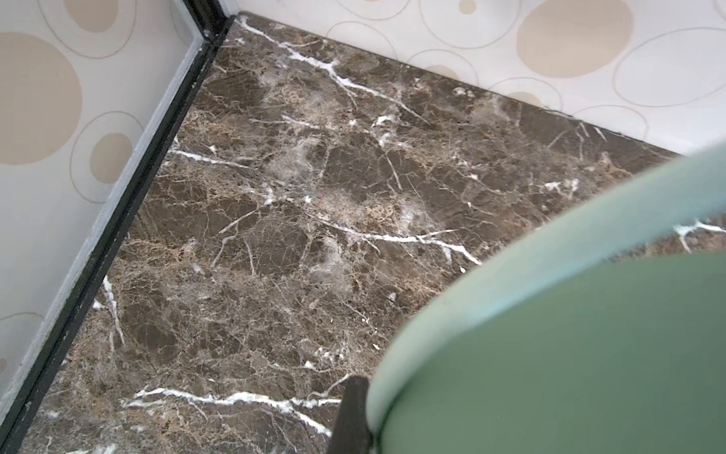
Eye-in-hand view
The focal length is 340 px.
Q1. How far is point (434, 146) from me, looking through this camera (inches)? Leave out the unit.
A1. 15.8

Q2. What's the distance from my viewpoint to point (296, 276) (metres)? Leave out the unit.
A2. 0.367

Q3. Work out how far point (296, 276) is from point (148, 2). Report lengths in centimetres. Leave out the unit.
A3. 33.8

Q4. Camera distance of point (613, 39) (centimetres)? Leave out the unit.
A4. 31.6

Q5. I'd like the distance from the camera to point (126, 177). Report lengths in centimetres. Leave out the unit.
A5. 43.1

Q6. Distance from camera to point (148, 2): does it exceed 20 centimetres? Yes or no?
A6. yes

